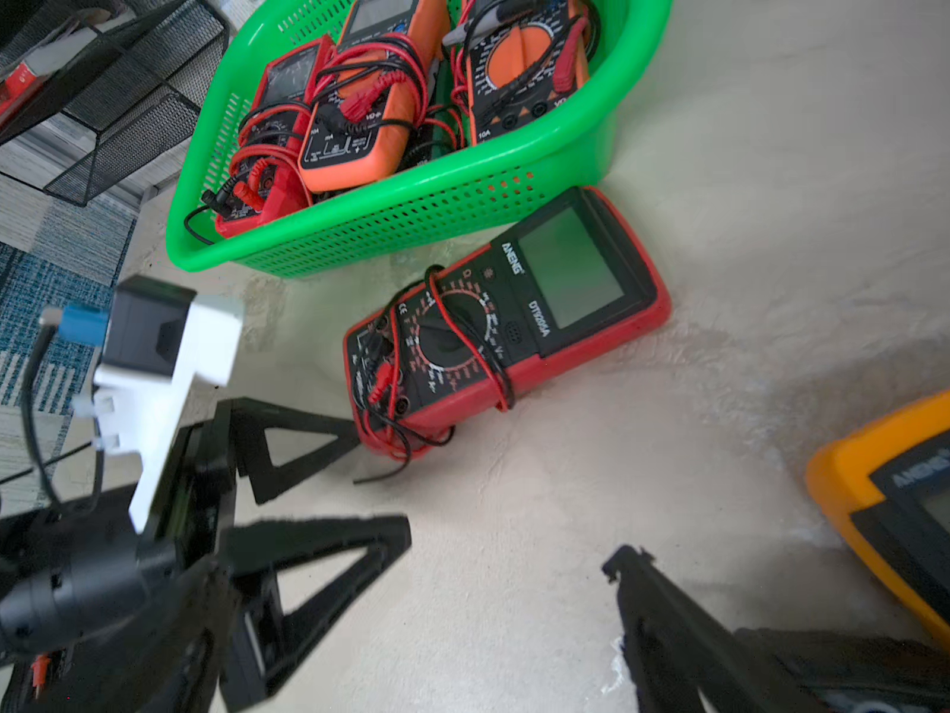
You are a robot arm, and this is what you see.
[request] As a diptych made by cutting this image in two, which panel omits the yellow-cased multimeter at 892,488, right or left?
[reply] left
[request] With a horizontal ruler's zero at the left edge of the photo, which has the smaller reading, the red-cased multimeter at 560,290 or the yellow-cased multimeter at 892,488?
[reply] the red-cased multimeter
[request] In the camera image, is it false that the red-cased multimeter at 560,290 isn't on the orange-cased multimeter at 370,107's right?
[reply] yes
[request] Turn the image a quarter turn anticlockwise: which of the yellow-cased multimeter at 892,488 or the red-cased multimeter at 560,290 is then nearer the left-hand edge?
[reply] the red-cased multimeter
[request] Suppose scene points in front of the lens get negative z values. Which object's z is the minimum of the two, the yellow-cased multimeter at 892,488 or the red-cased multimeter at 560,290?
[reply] the red-cased multimeter
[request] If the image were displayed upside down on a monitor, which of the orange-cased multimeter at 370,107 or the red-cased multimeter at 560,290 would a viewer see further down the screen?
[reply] the orange-cased multimeter
